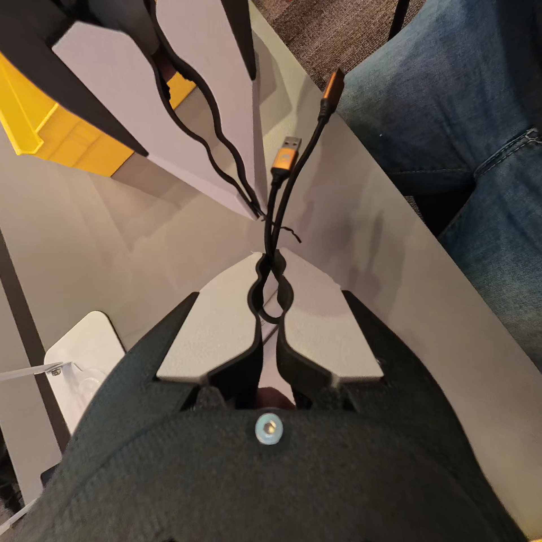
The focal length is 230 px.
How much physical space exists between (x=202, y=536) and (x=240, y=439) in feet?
0.046

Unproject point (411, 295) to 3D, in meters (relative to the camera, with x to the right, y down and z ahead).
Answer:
(0.140, 0.024, 0.226)

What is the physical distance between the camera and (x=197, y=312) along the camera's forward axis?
0.084 meters

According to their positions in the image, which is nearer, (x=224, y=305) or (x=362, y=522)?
(x=362, y=522)

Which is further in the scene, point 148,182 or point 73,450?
point 148,182

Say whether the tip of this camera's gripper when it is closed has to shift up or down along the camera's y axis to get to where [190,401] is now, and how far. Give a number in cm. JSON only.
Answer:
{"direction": "down", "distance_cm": 4.4}

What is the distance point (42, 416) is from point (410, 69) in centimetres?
75.3

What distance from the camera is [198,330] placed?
0.077 m

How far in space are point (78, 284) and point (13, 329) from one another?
0.615ft

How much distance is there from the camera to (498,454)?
203 mm

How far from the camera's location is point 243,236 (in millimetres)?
282

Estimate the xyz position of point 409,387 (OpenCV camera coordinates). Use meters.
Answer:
(0.037, 0.031, 0.060)

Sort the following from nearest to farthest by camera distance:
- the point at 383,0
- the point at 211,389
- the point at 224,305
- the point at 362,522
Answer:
the point at 362,522 → the point at 211,389 → the point at 224,305 → the point at 383,0

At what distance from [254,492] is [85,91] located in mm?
136

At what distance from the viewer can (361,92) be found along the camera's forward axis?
310 millimetres

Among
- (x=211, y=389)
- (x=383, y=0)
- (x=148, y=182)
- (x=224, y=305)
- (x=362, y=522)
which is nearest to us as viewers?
(x=362, y=522)

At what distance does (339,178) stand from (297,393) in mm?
243

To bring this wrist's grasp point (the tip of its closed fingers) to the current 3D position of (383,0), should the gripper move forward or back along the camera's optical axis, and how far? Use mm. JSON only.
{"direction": "forward", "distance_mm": 735}

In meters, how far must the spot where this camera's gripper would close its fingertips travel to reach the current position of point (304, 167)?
0.164

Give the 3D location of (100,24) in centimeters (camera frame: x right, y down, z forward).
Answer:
(-6.8, -9.9, 9.1)

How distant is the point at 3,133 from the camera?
43.0cm

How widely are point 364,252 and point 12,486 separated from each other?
226.9 cm

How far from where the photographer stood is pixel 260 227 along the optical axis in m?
0.275

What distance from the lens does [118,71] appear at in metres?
0.086

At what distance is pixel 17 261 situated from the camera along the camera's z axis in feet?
1.353

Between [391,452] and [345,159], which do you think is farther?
[345,159]

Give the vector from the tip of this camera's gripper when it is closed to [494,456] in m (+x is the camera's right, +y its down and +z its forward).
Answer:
(0.201, 0.176, 0.061)
